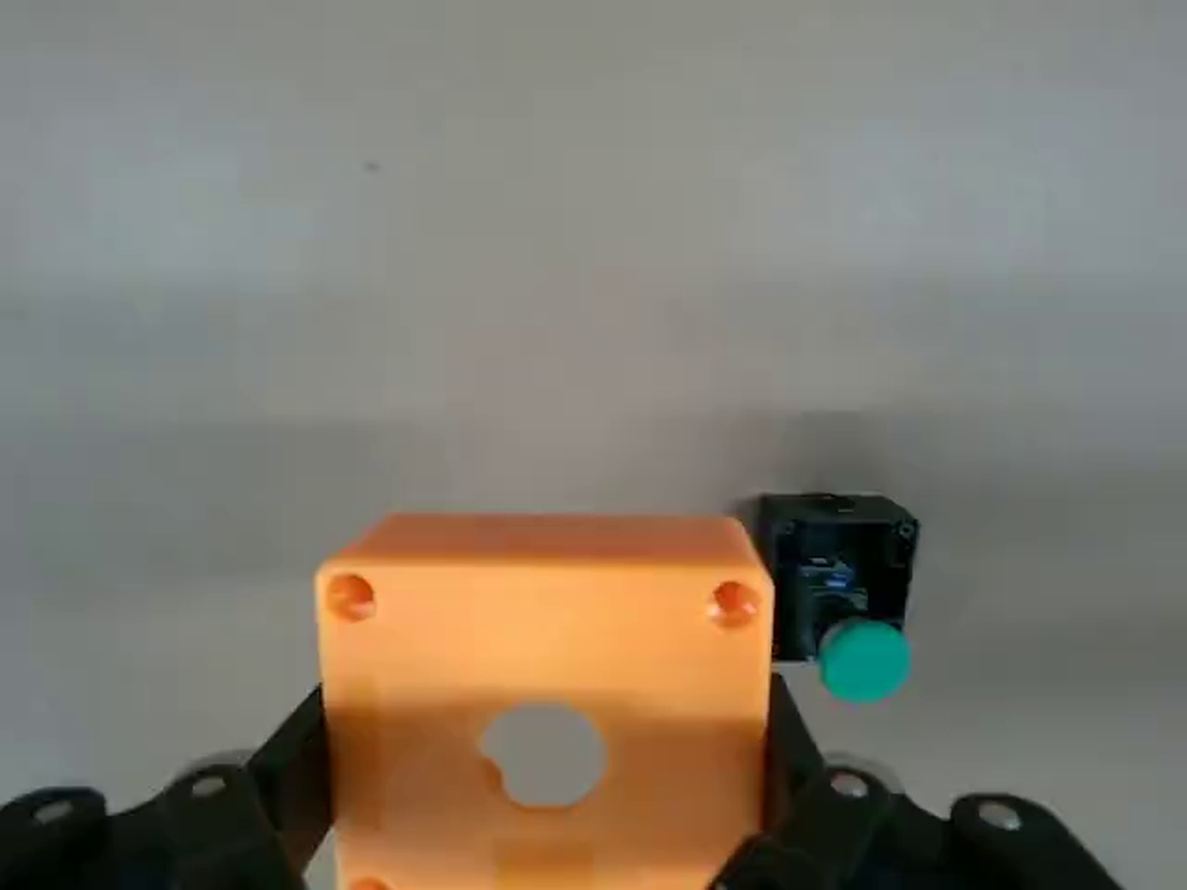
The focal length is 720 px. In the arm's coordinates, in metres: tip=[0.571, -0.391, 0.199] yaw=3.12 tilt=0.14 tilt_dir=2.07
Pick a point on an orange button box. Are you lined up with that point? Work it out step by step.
Orange button box: at (546, 640)
Going straight down, the gripper lands at: (558, 688)
Offset right in the image ≈ -0.002 m
Offset up in the image ≈ 0.029 m
Image right, in the arm's axes = (cos(yaw), sin(yaw)) = (cos(3.12), sin(3.12)) = (-1.000, 0.022)
Image up, in the arm's axes = (-sin(yaw), cos(yaw)) = (-0.022, -1.000)
Move = offset right × image right + offset up × image up = -0.002 × (-1.000, 0.022) + 0.029 × (-0.022, -1.000) = (0.001, -0.029) m
Goal = tip + move = (0.571, -0.391) + (0.001, -0.029) = (0.572, -0.420) m
Length of the move = √(0.001² + (-0.029)²) = 0.029 m
Lined up (within 0.02 m)? 0.029 ≥ 0.02, so no
